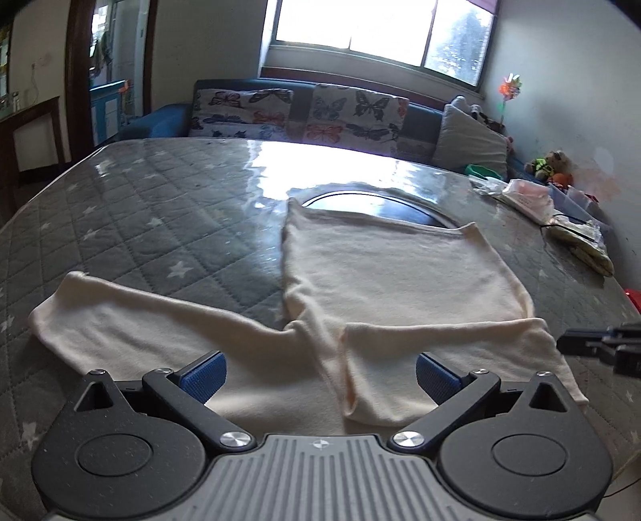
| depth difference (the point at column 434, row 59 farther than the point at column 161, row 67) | 67.0 centimetres. |
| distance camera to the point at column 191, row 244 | 28.3 centimetres. |
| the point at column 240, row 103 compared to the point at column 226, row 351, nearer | The point at column 226, row 351. |
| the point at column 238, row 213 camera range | 34.0 centimetres. |
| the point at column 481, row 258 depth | 35.9 centimetres. |
